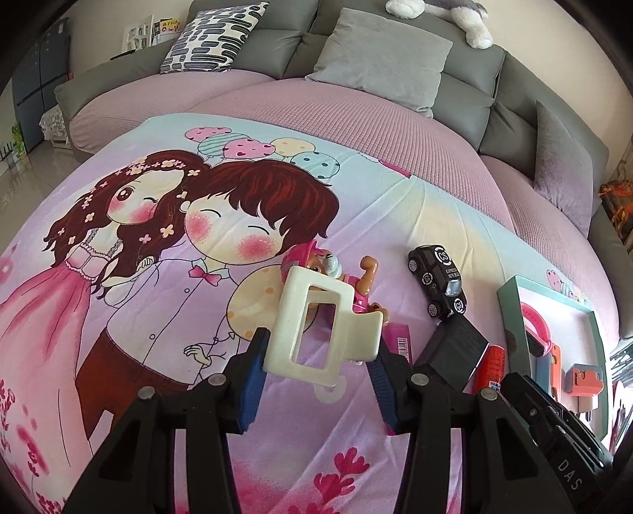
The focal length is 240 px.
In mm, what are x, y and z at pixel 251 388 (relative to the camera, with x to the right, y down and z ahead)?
(-23, 42, 78)

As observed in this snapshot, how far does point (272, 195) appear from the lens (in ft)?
0.717

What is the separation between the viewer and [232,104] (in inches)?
15.31

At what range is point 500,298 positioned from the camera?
0.203 m

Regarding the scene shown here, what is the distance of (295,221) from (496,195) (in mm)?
463

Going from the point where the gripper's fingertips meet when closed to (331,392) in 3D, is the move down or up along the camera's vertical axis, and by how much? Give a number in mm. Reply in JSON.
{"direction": "down", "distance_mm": 40}

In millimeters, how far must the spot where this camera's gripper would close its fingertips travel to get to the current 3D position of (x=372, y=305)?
58

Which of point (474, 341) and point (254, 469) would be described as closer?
point (254, 469)

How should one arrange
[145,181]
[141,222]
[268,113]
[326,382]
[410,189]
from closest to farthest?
[326,382] < [141,222] < [145,181] < [410,189] < [268,113]

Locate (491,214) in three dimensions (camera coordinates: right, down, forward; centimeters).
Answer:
(32.2, -10.5, 34.9)

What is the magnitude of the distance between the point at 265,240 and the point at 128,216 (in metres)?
0.141

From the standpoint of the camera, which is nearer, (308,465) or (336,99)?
(308,465)

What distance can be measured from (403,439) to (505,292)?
7.10 inches

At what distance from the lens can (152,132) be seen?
0.877ft

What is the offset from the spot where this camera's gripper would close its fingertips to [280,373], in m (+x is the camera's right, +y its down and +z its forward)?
(-0.014, 0.007, -0.037)

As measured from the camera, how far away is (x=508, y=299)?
189 millimetres

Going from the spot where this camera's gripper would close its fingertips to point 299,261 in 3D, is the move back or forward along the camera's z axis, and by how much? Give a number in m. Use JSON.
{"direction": "forward", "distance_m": 0.021}

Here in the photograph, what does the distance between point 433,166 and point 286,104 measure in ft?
1.021

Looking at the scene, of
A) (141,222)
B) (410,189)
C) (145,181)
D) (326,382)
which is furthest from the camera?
(410,189)

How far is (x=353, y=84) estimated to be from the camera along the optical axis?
0.547m

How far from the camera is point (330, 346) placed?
0.336ft

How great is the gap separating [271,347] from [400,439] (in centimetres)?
11.1

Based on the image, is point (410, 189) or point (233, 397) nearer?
point (233, 397)

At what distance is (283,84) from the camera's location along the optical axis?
50.5 centimetres

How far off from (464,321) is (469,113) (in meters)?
0.860

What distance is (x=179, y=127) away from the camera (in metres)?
0.280

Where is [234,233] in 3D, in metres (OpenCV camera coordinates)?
(-0.066, -0.032, 0.189)
